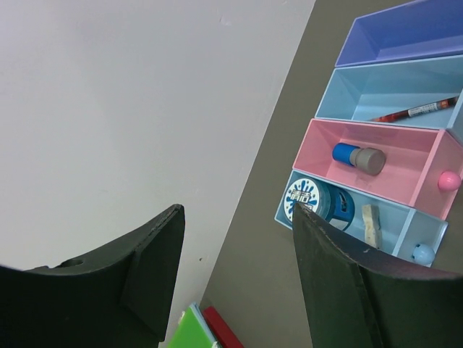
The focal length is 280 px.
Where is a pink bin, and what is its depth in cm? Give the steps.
Position in the image: (420, 154)
Edge pixels: (308, 128), (441, 173)
Apparent span = √((441 − 308)² + (173 − 128)²) = 140 px
Real span ≈ 16.9 cm
Distance from the camera = focal length × real span / apparent span = 280 × 16.9 / 140 = 33.8 cm
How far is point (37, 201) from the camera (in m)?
0.410
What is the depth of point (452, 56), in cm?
26.5
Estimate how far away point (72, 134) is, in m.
0.416
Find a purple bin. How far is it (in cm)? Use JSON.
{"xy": [418, 29], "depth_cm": 35.0}
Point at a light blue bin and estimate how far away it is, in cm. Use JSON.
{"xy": [364, 93], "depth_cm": 41.2}
